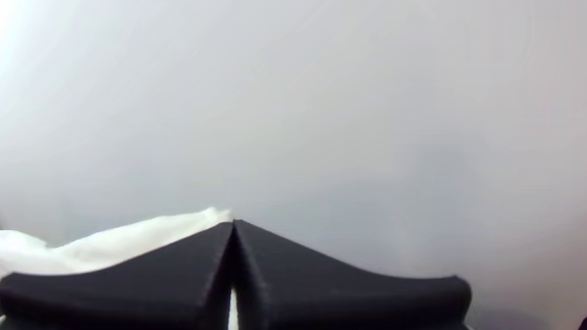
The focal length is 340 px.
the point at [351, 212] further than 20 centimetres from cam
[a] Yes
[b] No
a
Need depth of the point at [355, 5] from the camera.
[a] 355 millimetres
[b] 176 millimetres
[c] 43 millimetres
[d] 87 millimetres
a
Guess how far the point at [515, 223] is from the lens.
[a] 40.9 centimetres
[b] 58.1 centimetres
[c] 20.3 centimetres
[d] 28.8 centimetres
a
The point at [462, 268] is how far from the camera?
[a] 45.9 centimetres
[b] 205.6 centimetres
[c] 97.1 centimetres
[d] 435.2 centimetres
a
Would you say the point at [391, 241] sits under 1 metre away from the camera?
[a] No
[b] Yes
b
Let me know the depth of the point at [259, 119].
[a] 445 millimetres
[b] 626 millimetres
a
